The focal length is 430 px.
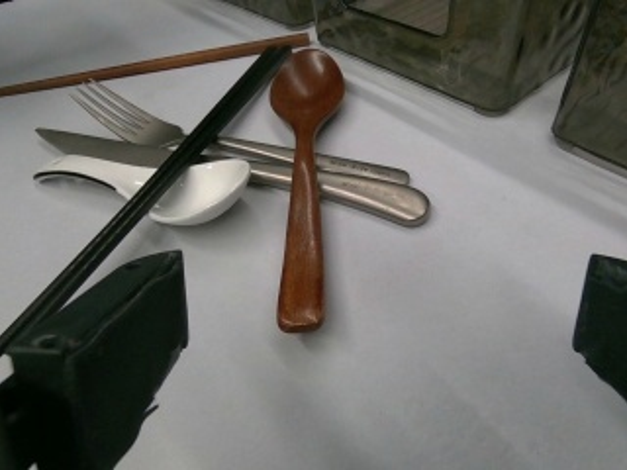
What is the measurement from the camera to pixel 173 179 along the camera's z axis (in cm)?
19.6

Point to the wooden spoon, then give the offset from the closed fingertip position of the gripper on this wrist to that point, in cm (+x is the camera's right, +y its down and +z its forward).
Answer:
[302, 177], offset (-1.9, -3.2, 7.5)

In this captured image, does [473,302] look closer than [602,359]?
No

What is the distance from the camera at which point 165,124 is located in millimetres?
251

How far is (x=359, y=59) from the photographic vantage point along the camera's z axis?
273 mm

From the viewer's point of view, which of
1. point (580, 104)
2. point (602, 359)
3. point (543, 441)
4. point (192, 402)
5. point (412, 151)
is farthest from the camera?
point (412, 151)

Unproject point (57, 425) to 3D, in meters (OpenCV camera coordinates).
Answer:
(-0.034, 0.026, 0.059)

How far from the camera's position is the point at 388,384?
13.4 cm

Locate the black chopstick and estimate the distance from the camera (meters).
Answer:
[151, 185], 0.192 meters

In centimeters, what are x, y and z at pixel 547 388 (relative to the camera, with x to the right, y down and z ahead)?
(7.1, 4.7, 12.5)

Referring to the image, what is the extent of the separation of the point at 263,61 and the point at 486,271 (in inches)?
7.68

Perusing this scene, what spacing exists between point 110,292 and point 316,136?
0.557 ft

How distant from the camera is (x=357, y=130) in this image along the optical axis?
0.224 metres

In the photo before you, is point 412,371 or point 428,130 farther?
point 428,130

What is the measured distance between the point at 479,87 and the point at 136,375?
20.3cm

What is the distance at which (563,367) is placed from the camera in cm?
12.8

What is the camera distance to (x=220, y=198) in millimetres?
179

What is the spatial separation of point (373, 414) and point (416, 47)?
7.43 inches

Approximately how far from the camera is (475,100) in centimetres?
21.5
